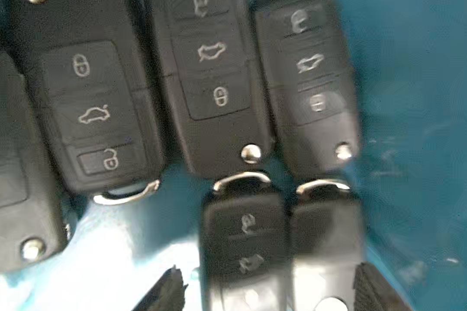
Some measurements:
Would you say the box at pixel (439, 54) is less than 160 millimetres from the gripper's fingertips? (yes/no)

Yes

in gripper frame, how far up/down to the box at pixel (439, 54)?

68 millimetres up

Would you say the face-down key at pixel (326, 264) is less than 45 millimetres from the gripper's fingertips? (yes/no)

Yes

